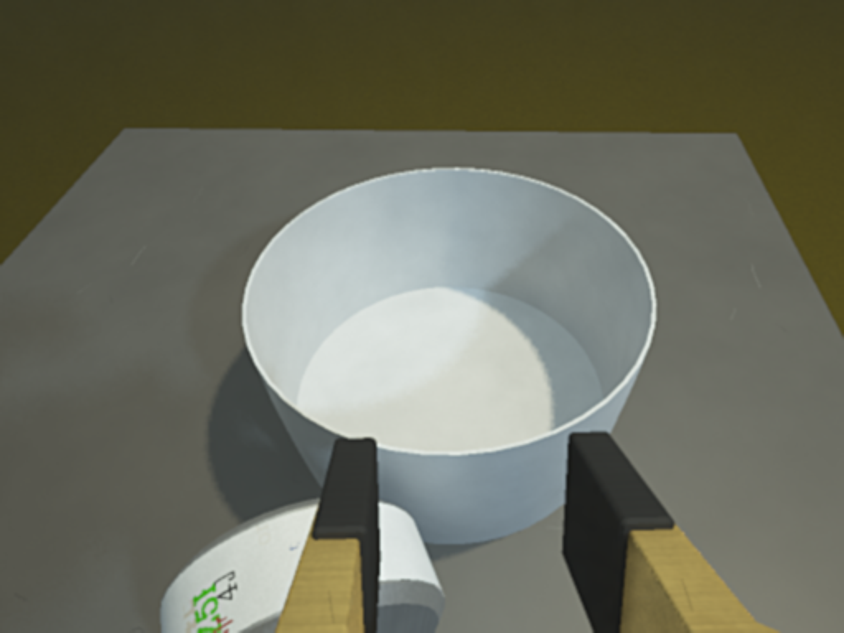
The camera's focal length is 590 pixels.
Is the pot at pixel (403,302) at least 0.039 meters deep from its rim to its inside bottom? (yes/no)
Yes.
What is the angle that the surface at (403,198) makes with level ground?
88 deg.
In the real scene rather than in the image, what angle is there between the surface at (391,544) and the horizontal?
47 deg.
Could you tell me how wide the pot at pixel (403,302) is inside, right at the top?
0.163 meters.
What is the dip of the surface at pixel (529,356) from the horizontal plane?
0 deg.
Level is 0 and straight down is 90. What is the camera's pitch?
46 deg.
